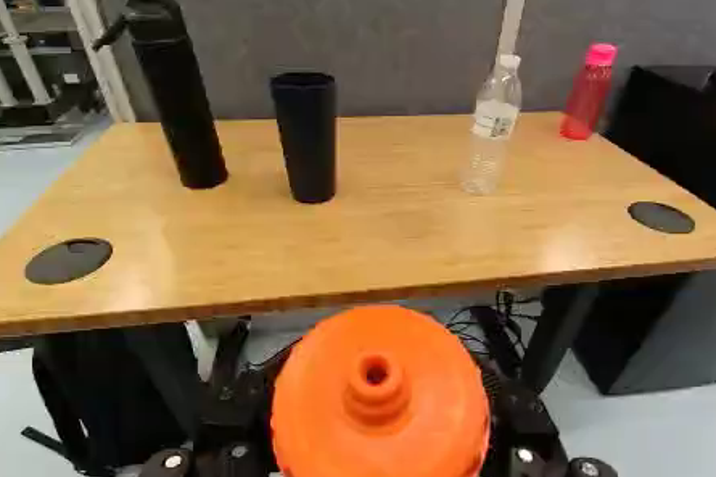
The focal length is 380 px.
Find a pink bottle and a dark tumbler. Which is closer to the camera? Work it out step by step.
Pink bottle: pixel (589, 91), depth ≈ 76.3 cm
Dark tumbler: pixel (304, 139), depth ≈ 52.6 cm
Compare the depths: 52.6 < 76.3
Answer: dark tumbler
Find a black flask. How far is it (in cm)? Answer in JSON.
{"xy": [174, 91], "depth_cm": 52.3}
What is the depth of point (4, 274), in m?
0.453
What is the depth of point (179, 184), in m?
0.631
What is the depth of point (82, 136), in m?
2.541
